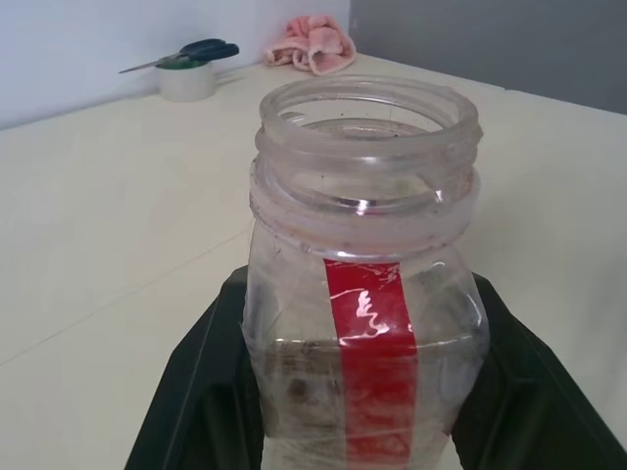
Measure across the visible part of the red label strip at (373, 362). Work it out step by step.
Real size ≈ 1.1 cm
Edges: (342, 366), (417, 358)
Apparent size = √((417 − 342)² + (366 − 358)²) = 75 px
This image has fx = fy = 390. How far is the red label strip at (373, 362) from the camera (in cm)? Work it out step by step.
Distance = focal length × real size ÷ apparent size = 390 × 1.1 ÷ 75 = 5.7 cm
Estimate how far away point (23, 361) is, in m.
0.224
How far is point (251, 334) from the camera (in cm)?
6.3
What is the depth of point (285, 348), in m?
0.060
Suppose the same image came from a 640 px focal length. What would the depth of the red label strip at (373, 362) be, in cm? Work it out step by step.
Distance = focal length × real size ÷ apparent size = 640 × 1.1 ÷ 75 = 9.4 cm
